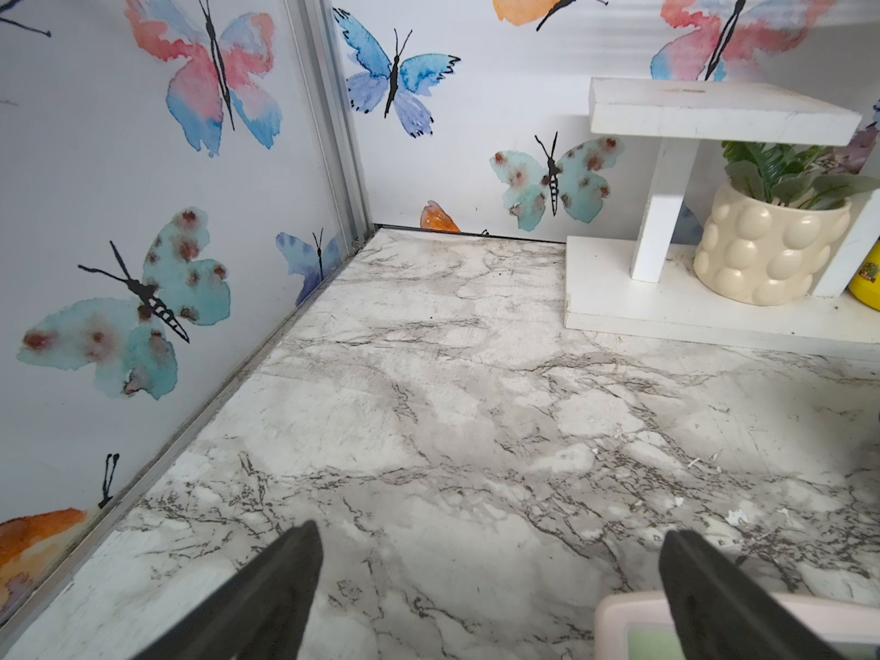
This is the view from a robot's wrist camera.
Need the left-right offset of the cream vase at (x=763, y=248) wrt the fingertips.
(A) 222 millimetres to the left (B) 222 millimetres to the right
(B)
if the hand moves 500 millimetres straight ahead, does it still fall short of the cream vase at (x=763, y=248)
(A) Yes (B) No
(B)
